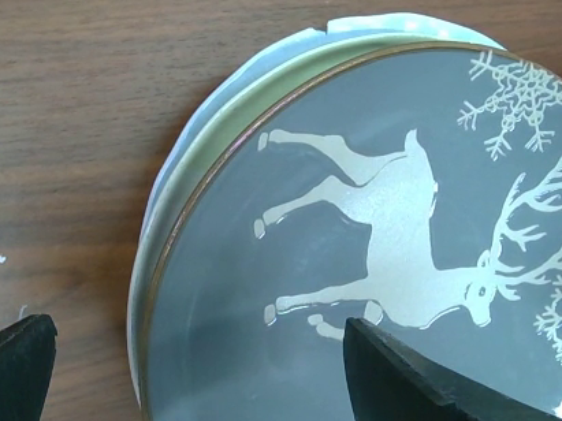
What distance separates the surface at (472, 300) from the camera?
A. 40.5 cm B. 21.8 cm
B
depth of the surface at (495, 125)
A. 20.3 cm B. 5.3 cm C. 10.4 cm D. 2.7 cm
A
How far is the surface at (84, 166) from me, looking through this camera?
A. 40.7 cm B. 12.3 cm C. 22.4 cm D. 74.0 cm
C
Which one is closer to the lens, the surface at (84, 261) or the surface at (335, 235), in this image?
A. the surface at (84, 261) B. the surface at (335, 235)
B
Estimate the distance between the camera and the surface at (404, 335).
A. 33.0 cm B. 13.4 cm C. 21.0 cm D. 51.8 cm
C
